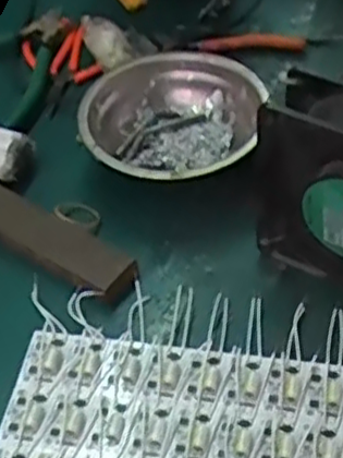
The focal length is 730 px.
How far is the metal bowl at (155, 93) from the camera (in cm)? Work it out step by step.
Edge pixels: (80, 100), (267, 100)
True span ≈ 12.9 cm
Span in pixels = 267 − 80 = 187 px
Depth = focal length × true span ÷ span in pixels = 730 × 12.9 ÷ 187 = 50.4 cm
